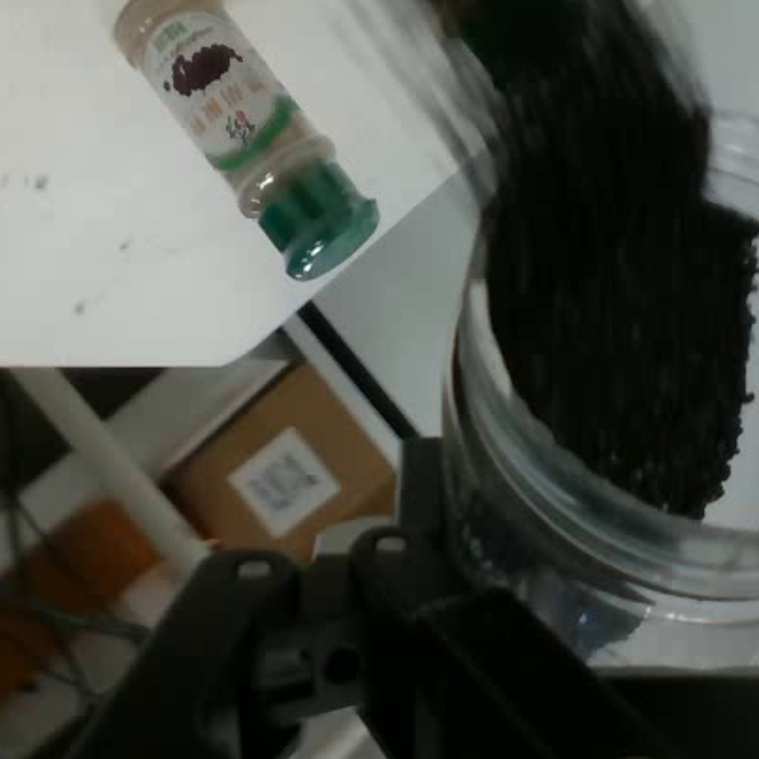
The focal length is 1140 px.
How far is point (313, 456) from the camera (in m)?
1.346
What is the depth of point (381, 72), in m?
0.561
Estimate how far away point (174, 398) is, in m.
1.229
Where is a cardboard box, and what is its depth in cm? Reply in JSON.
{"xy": [294, 468], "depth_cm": 135.1}
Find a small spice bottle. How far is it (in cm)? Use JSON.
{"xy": [177, 34], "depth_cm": 36.8}
